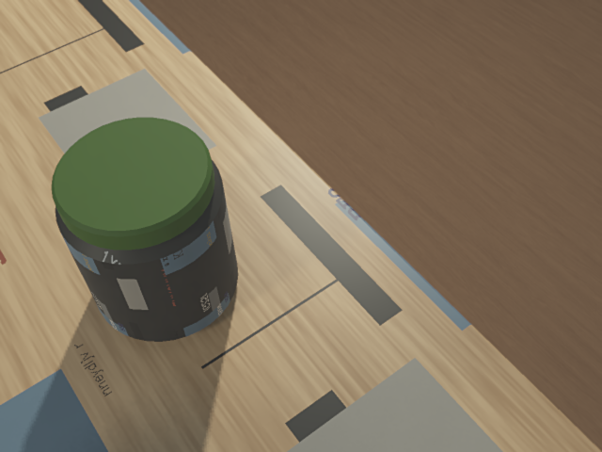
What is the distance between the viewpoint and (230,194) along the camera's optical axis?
48.3 centimetres

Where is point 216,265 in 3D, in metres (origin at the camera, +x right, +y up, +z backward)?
(-0.047, -0.022, -0.384)

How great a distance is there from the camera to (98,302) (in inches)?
15.67

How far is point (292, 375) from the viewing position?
0.398 m

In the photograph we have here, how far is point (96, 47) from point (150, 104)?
0.300ft

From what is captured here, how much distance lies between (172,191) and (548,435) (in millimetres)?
237

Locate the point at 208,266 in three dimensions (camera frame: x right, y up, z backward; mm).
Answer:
(-50, -22, -376)

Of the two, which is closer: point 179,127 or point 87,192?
point 87,192

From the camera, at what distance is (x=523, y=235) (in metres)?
1.569

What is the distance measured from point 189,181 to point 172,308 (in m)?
0.077

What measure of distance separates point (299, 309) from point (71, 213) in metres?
0.151

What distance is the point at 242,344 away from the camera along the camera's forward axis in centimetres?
41.1

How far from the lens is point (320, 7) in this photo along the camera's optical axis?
6.959 ft

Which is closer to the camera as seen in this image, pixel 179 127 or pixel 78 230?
pixel 78 230

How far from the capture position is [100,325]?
16.61 inches

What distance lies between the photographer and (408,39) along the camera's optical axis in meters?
2.013

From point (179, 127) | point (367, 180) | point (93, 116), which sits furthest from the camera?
point (367, 180)

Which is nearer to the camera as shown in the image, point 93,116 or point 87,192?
point 87,192

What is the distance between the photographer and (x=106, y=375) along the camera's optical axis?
0.401 metres

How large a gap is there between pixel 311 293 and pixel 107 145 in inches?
5.99

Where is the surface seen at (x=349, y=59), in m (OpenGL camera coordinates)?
(0.137, 0.470, -1.964)

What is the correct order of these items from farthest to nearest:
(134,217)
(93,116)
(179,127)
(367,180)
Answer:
(367,180)
(93,116)
(179,127)
(134,217)

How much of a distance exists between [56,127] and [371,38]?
1613mm
